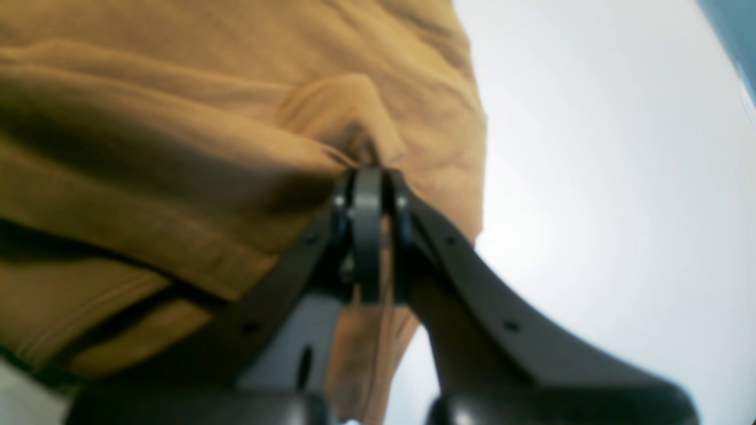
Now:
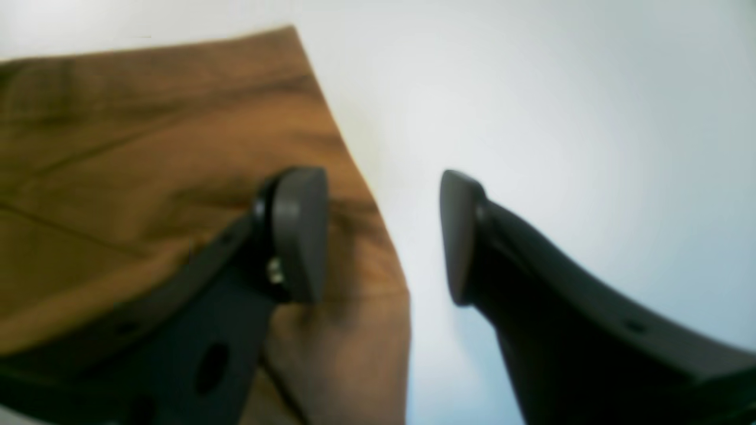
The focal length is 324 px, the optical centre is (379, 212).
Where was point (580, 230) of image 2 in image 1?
[574, 117]
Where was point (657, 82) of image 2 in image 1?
[619, 38]
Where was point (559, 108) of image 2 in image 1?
[553, 26]
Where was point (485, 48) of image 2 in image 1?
out of view
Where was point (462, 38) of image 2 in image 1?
out of view
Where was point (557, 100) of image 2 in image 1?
[552, 21]
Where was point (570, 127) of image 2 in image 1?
[562, 42]
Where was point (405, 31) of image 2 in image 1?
out of view
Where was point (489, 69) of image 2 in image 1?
out of view
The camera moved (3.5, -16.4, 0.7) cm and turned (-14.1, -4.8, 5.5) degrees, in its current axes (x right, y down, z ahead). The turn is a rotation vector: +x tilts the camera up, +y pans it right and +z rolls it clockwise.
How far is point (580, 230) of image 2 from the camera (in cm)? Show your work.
In image 1: (574, 117)
Lens distortion: small
Without the rotation = (574, 117) rotated by (14.1, 4.8, -5.5) degrees = (625, -12)
Parallax in y = -12 - 230 = -242 px
Pixels from centre = -12 - 212 = -224 px
Depth = (focal length · move down - pixels from centre · move ahead) / parallax = (324 · (-16.4) - (-224) · 0.7) / (-242) = (-5313.6 - (-156.8)) / (-242) = -5156.8 / (-242) = 21.3 cm
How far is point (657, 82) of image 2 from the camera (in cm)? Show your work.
In image 1: (619, 38)
Lens distortion: small
Without the rotation = (619, 38) rotated by (14.1, 4.8, -5.5) degrees = (695, -137)
Parallax in y = -137 - 82 = -219 px
Pixels from centre = -137 - 212 = -349 px
Depth = (focal length · move down - pixels from centre · move ahead) / parallax = (324 · (-16.4) - (-349) · 0.7) / (-219) = (-5313.6 - (-244.3)) / (-219) = -5069.3 / (-219) = 23.1 cm
